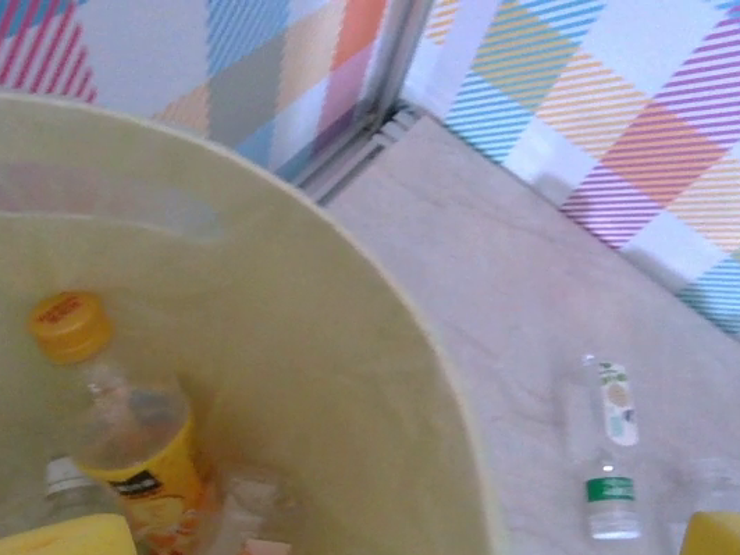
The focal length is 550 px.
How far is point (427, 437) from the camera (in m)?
0.179
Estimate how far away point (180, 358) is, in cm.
27.2
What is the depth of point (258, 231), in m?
0.205
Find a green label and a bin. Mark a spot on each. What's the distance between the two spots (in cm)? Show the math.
Green label: pixel (602, 487), depth ≈ 46.4 cm
Bin: pixel (309, 365), depth ≈ 22.6 cm
Gap in the image plane ≈ 24.0 cm
Depth gap = 46.4 − 22.6 = 23.8 cm
Distance = √(gap in the image plane² + depth gap²) = √(24.0² + 23.8²) = 33.8 cm
